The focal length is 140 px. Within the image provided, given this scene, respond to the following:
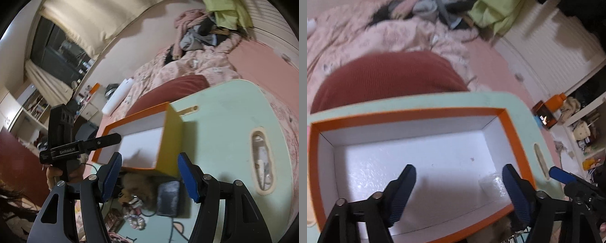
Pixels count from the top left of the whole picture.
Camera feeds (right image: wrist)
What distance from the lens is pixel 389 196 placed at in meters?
0.067

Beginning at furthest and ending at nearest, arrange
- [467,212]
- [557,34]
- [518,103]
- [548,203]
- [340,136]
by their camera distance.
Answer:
1. [557,34]
2. [518,103]
3. [467,212]
4. [340,136]
5. [548,203]

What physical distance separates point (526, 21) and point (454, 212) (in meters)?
1.011

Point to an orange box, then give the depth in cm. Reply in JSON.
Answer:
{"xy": [404, 113], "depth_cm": 13.6}

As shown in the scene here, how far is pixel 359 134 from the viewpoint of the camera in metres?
0.136

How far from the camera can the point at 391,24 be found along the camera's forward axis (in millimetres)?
352

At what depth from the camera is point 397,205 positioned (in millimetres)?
71

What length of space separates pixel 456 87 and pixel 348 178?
24.4 centimetres

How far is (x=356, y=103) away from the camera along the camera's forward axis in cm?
17.6

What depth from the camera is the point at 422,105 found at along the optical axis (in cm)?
22.1

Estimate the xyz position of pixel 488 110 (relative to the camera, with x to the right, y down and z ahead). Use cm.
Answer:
(4.4, -1.5, 19.2)

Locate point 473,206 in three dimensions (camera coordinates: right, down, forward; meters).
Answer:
(0.024, 0.121, 0.174)

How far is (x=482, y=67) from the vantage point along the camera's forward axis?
0.686 metres

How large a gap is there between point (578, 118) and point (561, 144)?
178mm

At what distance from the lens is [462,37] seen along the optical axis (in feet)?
2.387

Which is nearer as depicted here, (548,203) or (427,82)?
(548,203)

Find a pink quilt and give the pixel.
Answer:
[352, 40]

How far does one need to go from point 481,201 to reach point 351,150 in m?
0.196

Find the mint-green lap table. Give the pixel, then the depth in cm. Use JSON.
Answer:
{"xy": [514, 104], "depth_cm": 34.2}

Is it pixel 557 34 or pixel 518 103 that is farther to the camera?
pixel 557 34

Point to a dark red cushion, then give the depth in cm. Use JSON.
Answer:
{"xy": [386, 79], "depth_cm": 20.7}
